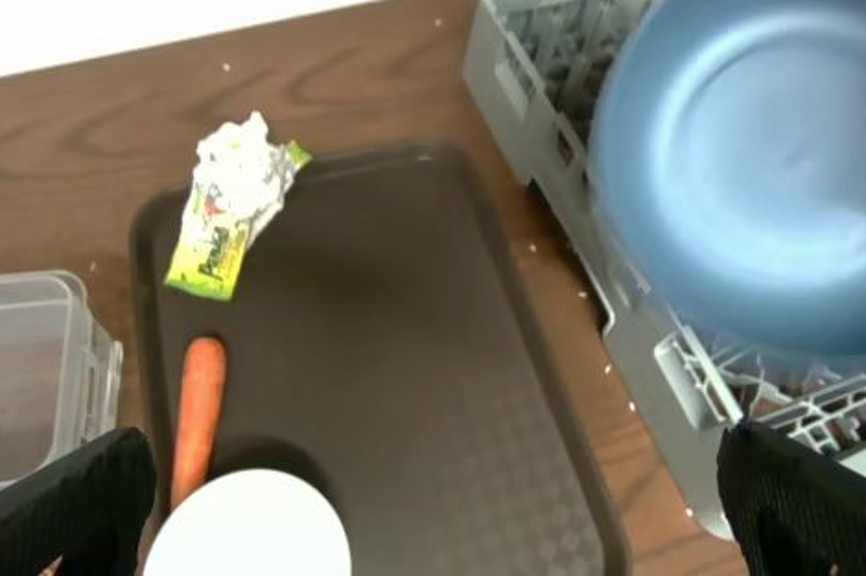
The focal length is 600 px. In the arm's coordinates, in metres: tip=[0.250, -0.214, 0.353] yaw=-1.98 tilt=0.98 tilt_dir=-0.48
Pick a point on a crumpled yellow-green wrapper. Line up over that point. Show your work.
Crumpled yellow-green wrapper: at (236, 208)
Going straight down, the gripper lands at: (371, 556)
Offset right in the picture ≈ -0.125 m
Offset up in the picture ≈ 0.246 m
Picture right, in the arm's axes = (cos(yaw), sin(yaw)) = (cos(-1.98), sin(-1.98)) = (-0.398, -0.917)
Picture up, in the arm's axes = (-sin(yaw), cos(yaw)) = (0.917, -0.398)
Move = offset right · picture right + offset up · picture up = -0.125 · (-0.398, -0.917) + 0.246 · (0.917, -0.398) = (0.275, 0.017) m
New position = tip + move = (0.250, -0.214) + (0.275, 0.017) = (0.525, -0.197) m
Length of the move = √(0.275² + 0.017²) = 0.276 m
Already lined up (within 0.02 m)? 0.276 ≥ 0.02, so no
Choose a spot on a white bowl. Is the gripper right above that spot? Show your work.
White bowl: at (258, 536)
Going straight down, the gripper lands at: (371, 556)
Offset right in the picture ≈ -0.073 m
Offset up in the picture ≈ 0.010 m
Picture right, in the arm's axes = (cos(yaw), sin(yaw)) = (cos(-1.98), sin(-1.98)) = (-0.398, -0.917)
Picture up, in the arm's axes = (-sin(yaw), cos(yaw)) = (0.917, -0.398)
Move = offset right · picture right + offset up · picture up = -0.073 · (-0.398, -0.917) + 0.010 · (0.917, -0.398) = (0.038, 0.063) m
New position = tip + move = (0.250, -0.214) + (0.038, 0.063) = (0.288, -0.151) m
Length of the move = √(0.038² + 0.063²) = 0.074 m
Lined up (within 0.02 m)? 0.074 ≥ 0.02, so no
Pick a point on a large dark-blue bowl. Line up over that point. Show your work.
Large dark-blue bowl: at (802, 133)
Going straight down, the gripper lands at: (371, 556)
Offset right in the picture ≈ 0.197 m
Offset up in the picture ≈ 0.182 m
Picture right, in the arm's axes = (cos(yaw), sin(yaw)) = (cos(-1.98), sin(-1.98)) = (-0.398, -0.917)
Picture up, in the arm's axes = (-sin(yaw), cos(yaw)) = (0.917, -0.398)
Move = offset right · picture right + offset up · picture up = 0.197 · (-0.398, -0.917) + 0.182 · (0.917, -0.398) = (0.088, -0.253) m
New position = tip + move = (0.250, -0.214) + (0.088, -0.253) = (0.338, -0.467) m
Length of the move = √(0.088² + (-0.253)²) = 0.268 m
Already lined up (within 0.02 m)? 0.268 ≥ 0.02, so no
